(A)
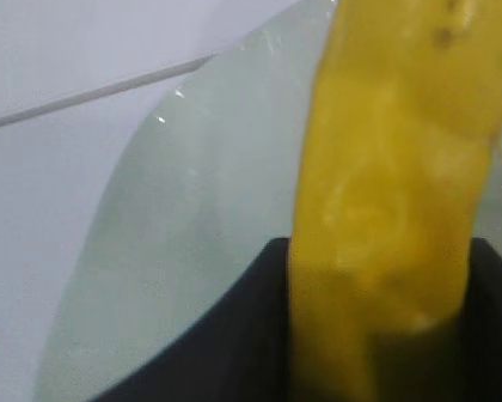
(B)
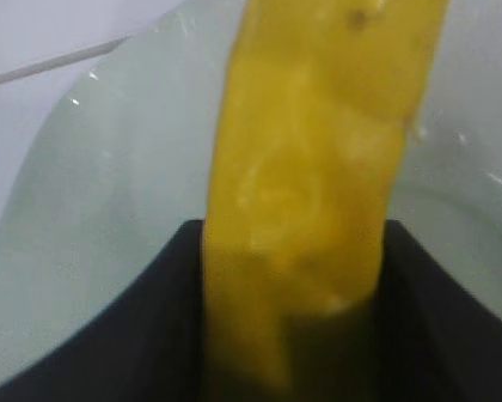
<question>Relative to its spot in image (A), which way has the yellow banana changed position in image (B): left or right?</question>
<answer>left</answer>
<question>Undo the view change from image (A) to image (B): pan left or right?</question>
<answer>left</answer>
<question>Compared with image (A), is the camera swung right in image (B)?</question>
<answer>yes</answer>
